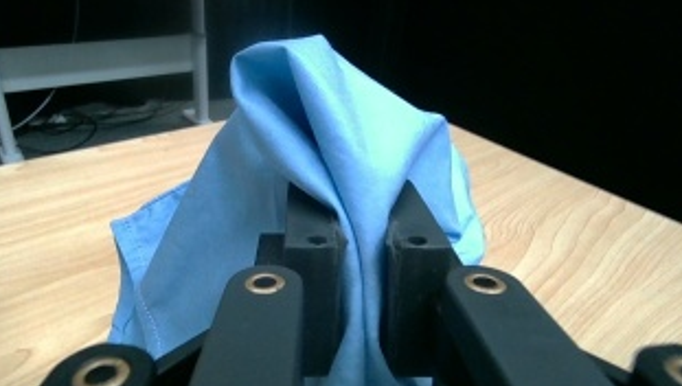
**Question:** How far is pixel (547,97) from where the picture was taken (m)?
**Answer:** 1.109

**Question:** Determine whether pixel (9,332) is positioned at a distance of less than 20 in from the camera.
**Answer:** yes

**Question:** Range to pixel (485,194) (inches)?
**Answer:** 18.5

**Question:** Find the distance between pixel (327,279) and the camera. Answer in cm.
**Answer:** 7.7

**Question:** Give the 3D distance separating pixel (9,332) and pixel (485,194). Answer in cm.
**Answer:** 39.8

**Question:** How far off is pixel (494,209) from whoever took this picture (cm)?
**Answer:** 44.7

